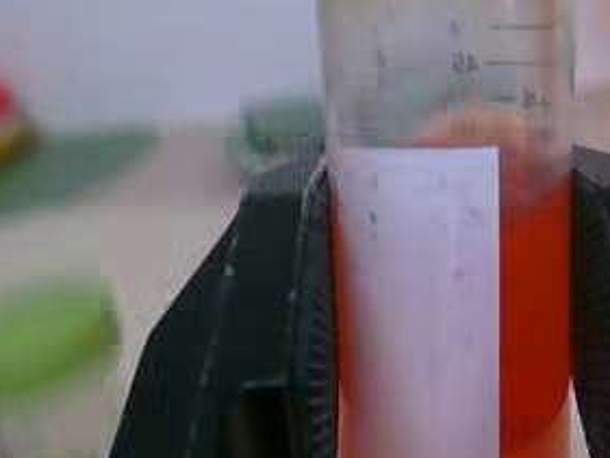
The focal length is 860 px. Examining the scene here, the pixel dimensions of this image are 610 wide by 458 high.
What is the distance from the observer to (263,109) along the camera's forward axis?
63.7 cm

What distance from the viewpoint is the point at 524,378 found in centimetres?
9.0

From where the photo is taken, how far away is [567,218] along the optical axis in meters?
0.090

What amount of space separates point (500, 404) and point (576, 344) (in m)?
0.011

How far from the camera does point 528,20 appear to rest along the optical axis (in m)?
0.080

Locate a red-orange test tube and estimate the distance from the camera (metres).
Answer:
(443, 85), 0.081 metres

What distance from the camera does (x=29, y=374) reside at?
0.562 ft

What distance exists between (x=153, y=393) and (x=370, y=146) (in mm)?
32

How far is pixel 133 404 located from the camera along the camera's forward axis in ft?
0.228

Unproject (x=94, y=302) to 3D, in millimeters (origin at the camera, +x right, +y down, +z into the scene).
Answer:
(-43, 15, 183)

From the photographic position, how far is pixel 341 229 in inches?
3.56

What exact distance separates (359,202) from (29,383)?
0.107 meters

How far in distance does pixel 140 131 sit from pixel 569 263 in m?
0.746

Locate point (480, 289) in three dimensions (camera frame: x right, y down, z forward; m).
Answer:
(0.018, 0.006, 0.085)

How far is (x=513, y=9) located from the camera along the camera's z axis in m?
0.079
